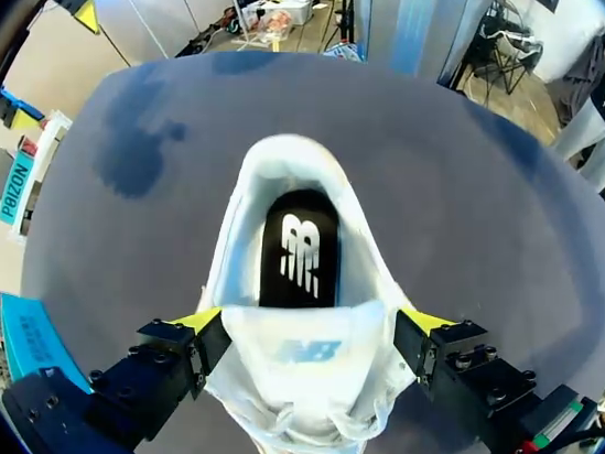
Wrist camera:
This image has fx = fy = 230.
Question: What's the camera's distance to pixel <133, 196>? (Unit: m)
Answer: 0.260

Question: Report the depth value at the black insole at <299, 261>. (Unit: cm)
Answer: 15.7

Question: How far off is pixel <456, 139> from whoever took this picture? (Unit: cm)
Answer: 22.3

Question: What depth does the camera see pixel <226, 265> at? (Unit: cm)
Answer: 12.1

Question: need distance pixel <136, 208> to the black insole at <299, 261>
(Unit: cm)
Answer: 24.6

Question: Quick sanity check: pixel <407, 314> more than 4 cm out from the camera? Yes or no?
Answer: Yes.

